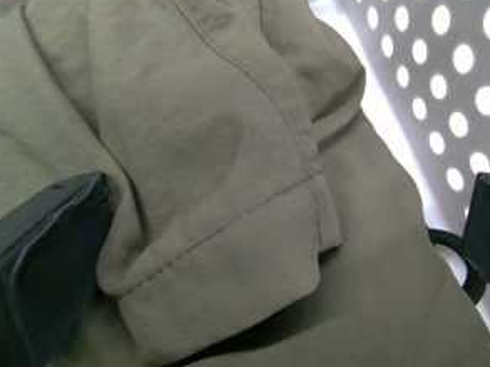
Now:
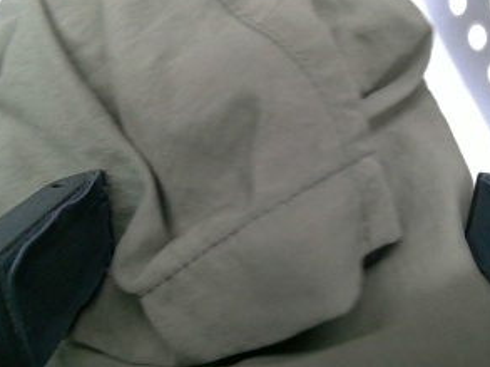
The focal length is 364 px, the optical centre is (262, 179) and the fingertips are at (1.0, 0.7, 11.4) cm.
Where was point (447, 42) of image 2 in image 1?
[378, 79]
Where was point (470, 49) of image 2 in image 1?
[397, 86]
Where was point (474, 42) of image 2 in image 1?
[400, 80]
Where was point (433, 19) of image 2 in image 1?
[367, 60]
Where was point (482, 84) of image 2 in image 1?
[407, 115]
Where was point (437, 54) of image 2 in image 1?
[370, 88]
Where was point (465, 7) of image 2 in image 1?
[392, 51]
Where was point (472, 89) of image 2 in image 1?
[399, 119]
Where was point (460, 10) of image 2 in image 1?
[389, 53]
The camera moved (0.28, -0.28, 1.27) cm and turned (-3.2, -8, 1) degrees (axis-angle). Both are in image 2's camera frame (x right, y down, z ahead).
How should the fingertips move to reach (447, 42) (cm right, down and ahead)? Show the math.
Same point in image 1: (378, 79)
Lens distortion: small
Corrected for the turn = (378, 79) rotated by (3.2, 8, -1) degrees = (438, 48)
Parallax in x = 438 − 447 = -9 px, too small to triangulate
Depth by eye ≈ 13.6 cm
Right of the camera = (x − centre x) × depth / focal length = (447 − 262) × 13.6 / 364 = 6.9 cm
Down from the camera = (y − centre y) × depth / focal length = (42 − 179) × 13.6 / 364 = -5.1 cm
From the fingertips = (right, down, depth) − fingertips = (6.9, -5.1, 13.6) − (1.0, 0.7, 11.4) = (5.9, -5.8, 2.2) cm
Between the fingers? no
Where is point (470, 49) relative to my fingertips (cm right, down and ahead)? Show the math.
Same point in image 1: (397, 86)
Lens distortion: small
Corrected for the turn = (397, 86) rotated by (3.2, 8, -1) degrees = (459, 54)
Parallax in x = 459 − 470 = -11 px
Pixels from centre = 459 − 262 = 197 px
Depth = (focal length × move right − pixels from centre × move ahead) / parallax = (364 × 0.28 − 197 × 1.27) / (-11) = (101.92 − 250.19) / (-11) = -148.27 / (-11) = 13.5 cm
Right of the camera = (x − centre x) × depth / focal length = (470 − 262) × 13.5 / 364 = 7.7 cm
Down from the camera = (y − centre y) × depth / focal length = (49 − 179) × 13.5 / 364 = -4.8 cm
From the fingertips = (right, down, depth) − fingertips = (7.7, -4.8, 13.5) − (1.0, 0.7, 11.4) = (6.7, -5.5, 2.1) cm
Between the fingers? no
